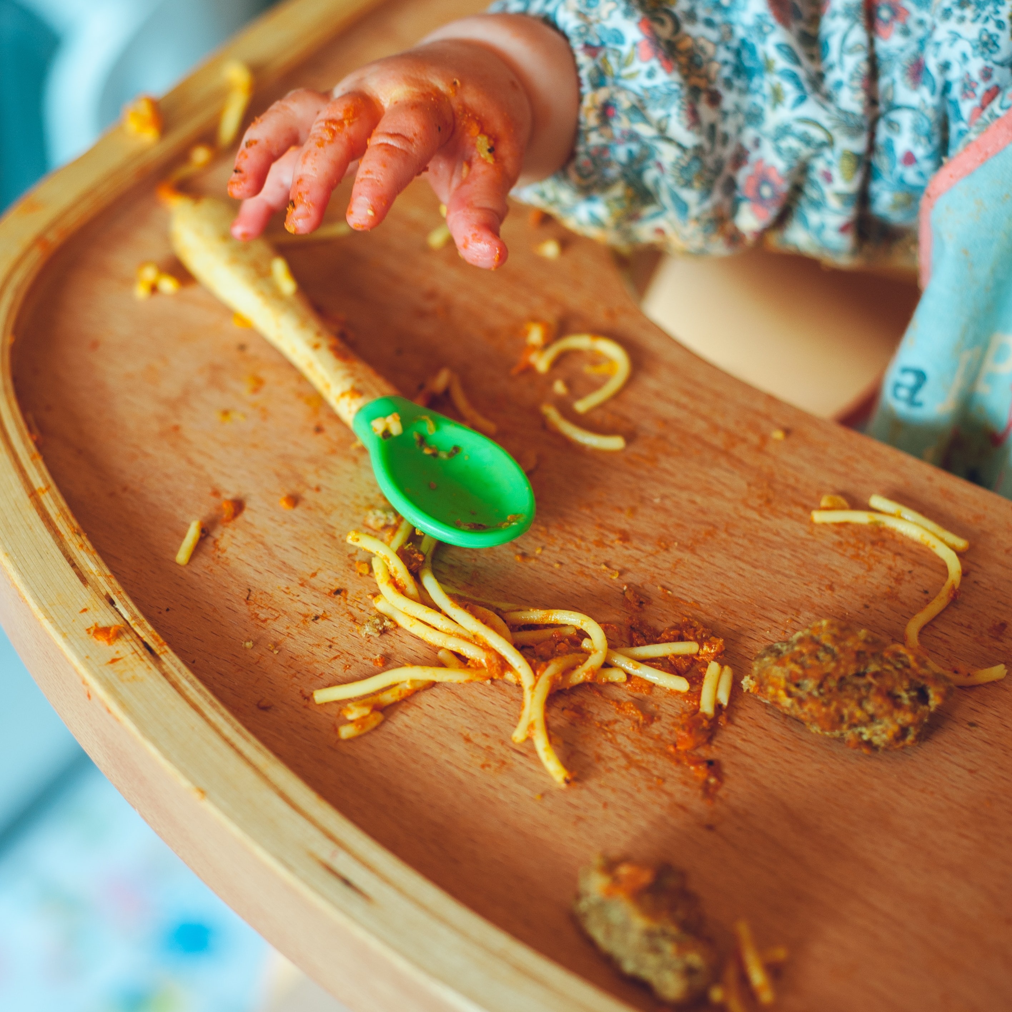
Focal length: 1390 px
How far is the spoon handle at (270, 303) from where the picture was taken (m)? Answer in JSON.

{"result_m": 0.338}

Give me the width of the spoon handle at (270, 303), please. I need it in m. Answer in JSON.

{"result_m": 0.014}

